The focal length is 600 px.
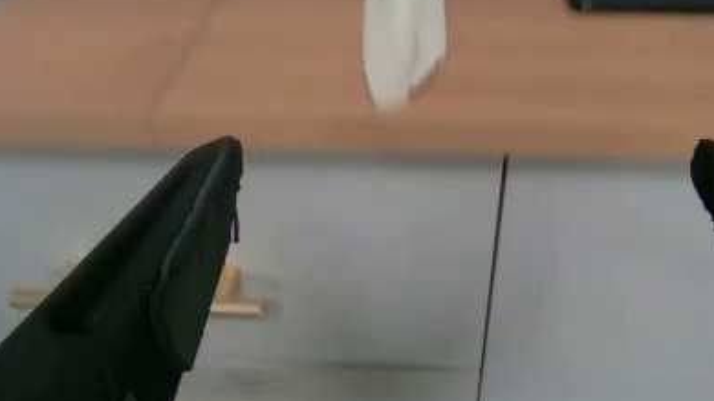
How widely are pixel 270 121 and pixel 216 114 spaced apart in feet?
0.076

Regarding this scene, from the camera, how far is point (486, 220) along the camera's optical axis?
30.2cm

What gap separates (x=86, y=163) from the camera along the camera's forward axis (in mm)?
294

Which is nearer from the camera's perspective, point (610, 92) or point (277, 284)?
point (610, 92)

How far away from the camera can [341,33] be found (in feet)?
1.008

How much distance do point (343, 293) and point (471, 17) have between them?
0.177 m

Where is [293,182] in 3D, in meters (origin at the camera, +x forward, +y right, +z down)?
(0.299, -0.030, -0.009)

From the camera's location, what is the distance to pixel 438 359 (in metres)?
0.410

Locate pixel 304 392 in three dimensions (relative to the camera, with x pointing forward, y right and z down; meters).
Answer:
(0.468, -0.038, 0.145)

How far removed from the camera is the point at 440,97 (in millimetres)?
270

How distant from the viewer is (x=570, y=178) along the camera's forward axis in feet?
0.900

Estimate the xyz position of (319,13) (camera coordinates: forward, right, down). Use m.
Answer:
(0.322, -0.020, -0.101)

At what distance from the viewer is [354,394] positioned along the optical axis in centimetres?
46.2

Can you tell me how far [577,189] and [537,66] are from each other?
6.3 cm

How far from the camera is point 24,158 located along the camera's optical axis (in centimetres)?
29.8

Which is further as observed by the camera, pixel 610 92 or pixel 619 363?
pixel 619 363

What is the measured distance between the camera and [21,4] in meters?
0.344

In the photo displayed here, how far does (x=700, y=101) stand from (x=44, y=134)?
296 millimetres

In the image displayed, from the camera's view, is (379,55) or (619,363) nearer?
(379,55)

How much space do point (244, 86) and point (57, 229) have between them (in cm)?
13.7

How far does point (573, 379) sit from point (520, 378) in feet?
0.120
